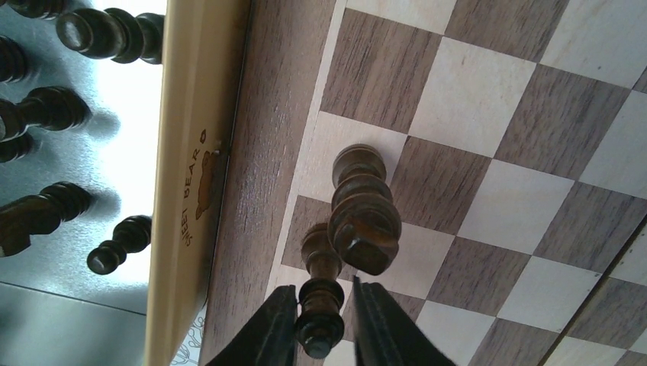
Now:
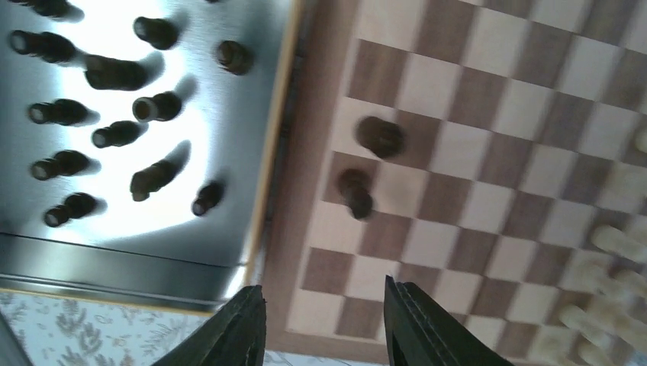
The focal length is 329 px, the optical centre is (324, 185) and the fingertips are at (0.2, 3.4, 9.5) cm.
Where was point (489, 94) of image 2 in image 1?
[579, 118]
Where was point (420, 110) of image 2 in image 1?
[449, 138]
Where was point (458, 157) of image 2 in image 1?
[510, 220]
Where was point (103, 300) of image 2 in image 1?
out of view
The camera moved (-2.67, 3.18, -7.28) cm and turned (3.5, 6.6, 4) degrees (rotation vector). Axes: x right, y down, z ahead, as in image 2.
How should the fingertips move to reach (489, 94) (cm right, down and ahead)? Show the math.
Same point in image 1: (579, 118)
Lens distortion: small
Without the rotation = (579, 118) rotated by (-3.5, -6.6, -4) degrees = (517, 128)
Shift in y = 128 - 94 = 34 px
Pixels from centre = 128 - 185 = -57 px
Depth = (focal length * move down - pixels from centre * move ahead) / shift = (329 * 3.18 - (-57) * (-7.28)) / 34 = (1046.22 - 414.96) / 34 = 631.26 / 34 = 18.6 cm
Right of the camera = (x - centre x) * depth / focal length = (489 - 324) * 18.6 / 329 = 9.3 cm
Down from the camera = (y - centre y) * depth / focal length = (94 - 185) * 18.6 / 329 = -5.1 cm
From the fingertips = (right, down, depth) - fingertips = (9.3, -5.1, 18.6) - (0.2, 3.4, 9.5) = (9.1, -8.5, 9.1) cm
Is that point where the fingertips would close? no
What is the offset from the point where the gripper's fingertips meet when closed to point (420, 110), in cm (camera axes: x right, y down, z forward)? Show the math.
Same point in image 1: (449, 138)
Lens distortion: small
Without the rotation = (449, 138) rotated by (-3.5, -6.6, -4) degrees = (404, 153)
Shift in y = 153 - 110 = 43 px
Pixels from centre = 153 - 185 = -32 px
Depth = (focal length * move down - pixels from centre * move ahead) / shift = (329 * 3.18 - (-32) * (-7.28)) / 43 = (1046.22 - 232.96) / 43 = 813.26 / 43 = 18.9 cm
Right of the camera = (x - centre x) * depth / focal length = (420 - 324) * 18.9 / 329 = 5.5 cm
Down from the camera = (y - centre y) * depth / focal length = (110 - 185) * 18.9 / 329 = -4.3 cm
From the fingertips = (right, down, depth) - fingertips = (5.5, -4.3, 18.9) - (0.2, 3.4, 9.5) = (5.3, -7.7, 9.4) cm
Is that point where the fingertips would close? no
